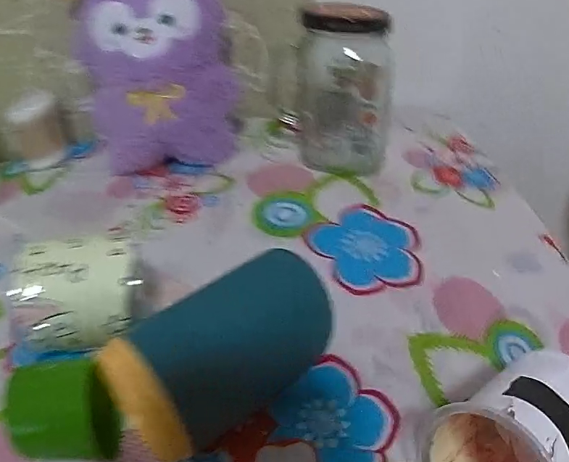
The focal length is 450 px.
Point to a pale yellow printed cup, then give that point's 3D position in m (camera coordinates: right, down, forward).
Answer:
(73, 294), at (-0.107, 0.030, 0.209)

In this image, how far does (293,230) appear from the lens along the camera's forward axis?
1.089 feet

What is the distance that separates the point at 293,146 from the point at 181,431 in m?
0.33

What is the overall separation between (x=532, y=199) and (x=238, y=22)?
19.41 inches

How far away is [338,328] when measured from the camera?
10.18 inches

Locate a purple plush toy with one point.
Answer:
(156, 55)

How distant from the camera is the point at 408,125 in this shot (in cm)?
48.7

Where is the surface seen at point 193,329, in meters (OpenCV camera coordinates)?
(-0.038, 0.041, 0.178)

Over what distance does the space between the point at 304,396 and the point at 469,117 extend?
459mm

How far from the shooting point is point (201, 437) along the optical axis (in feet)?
0.57

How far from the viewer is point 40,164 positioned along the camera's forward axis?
43.0cm

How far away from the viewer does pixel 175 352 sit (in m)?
0.17

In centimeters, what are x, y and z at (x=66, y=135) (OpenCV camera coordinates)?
(-23.1, -11.6, 44.5)

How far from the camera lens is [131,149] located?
38.3 cm

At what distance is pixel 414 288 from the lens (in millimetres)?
286

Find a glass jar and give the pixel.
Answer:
[345, 88]

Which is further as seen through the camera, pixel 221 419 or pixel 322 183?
pixel 322 183

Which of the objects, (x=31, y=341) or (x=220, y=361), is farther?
(x=31, y=341)

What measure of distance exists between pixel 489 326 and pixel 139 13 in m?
0.36

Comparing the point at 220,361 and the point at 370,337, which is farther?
the point at 370,337

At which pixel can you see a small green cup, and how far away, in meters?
[59, 414], 0.161 meters
